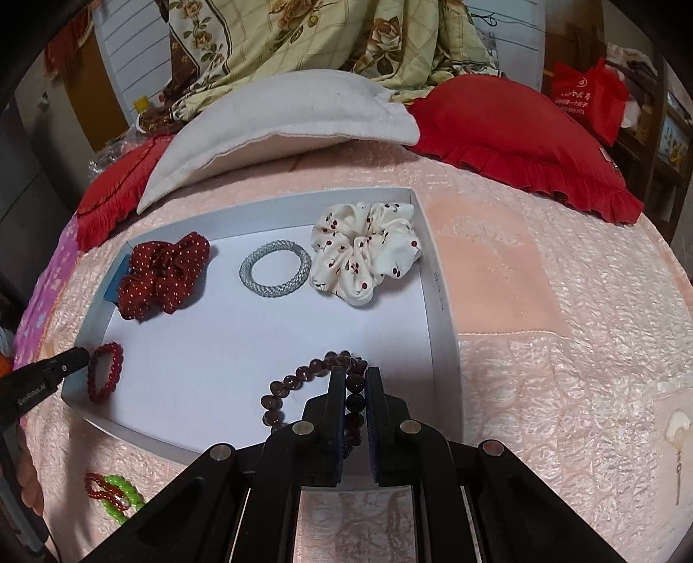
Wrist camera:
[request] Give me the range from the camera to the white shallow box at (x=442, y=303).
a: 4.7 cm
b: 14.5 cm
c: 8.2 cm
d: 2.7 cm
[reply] b: 14.5 cm
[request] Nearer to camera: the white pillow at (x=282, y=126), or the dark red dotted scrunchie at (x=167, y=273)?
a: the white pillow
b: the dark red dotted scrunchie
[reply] b: the dark red dotted scrunchie
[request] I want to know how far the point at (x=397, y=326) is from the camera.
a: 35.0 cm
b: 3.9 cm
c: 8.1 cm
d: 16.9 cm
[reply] d: 16.9 cm
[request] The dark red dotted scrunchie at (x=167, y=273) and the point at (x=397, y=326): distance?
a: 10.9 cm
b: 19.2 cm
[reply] b: 19.2 cm
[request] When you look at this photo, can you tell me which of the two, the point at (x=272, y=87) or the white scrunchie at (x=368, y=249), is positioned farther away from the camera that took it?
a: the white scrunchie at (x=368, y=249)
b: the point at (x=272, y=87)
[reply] b: the point at (x=272, y=87)
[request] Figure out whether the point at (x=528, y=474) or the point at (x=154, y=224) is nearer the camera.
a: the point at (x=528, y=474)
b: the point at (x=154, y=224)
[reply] a: the point at (x=528, y=474)
